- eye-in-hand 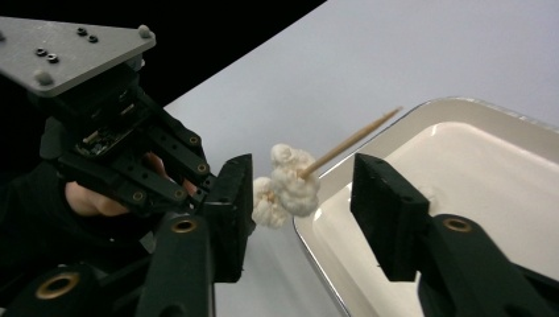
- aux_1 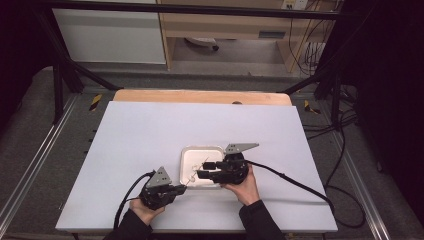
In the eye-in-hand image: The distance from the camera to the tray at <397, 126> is 0.215m.
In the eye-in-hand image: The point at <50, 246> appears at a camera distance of 0.238m.
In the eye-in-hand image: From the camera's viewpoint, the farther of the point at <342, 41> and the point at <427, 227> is the point at <342, 41>.
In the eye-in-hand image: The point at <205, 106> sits 0.432m from the camera.
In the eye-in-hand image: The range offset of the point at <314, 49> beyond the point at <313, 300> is 0.232m.
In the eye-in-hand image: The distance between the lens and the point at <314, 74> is 0.360m.
